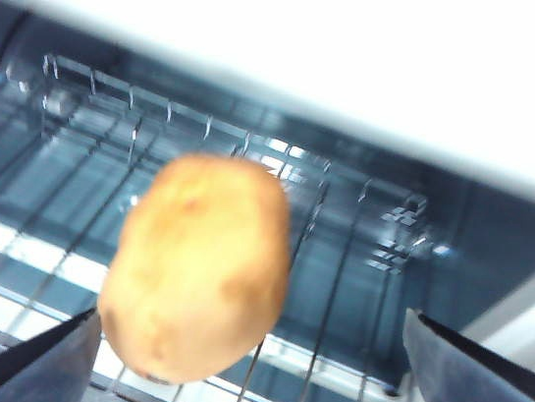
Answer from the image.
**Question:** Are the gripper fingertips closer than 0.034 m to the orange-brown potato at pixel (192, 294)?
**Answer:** Yes.

